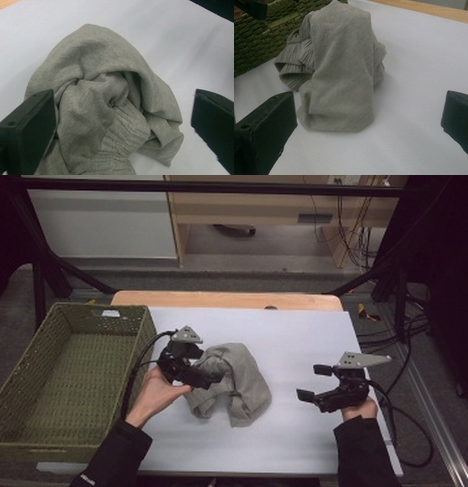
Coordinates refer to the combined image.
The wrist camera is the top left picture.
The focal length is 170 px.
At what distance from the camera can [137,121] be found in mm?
164

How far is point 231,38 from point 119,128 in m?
0.37

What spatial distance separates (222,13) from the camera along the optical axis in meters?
0.45

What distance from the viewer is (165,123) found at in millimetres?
209

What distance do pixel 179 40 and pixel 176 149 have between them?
22.6 cm

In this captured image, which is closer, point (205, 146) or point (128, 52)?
point (128, 52)

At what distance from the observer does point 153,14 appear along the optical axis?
38.9cm

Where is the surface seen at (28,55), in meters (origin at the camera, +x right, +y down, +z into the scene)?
(-0.148, -0.053, 0.282)

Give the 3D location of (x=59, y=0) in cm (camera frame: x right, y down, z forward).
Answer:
(-12.4, -18.7, 36.3)

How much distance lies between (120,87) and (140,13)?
0.959ft

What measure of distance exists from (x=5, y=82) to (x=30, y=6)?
0.18m

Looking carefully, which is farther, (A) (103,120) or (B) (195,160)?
(B) (195,160)

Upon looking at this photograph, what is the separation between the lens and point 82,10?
359 mm

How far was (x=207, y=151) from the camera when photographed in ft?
0.83

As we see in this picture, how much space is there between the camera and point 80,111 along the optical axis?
12.8 centimetres

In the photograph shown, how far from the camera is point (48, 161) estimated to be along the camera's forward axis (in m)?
0.13

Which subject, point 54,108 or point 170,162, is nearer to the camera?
point 54,108
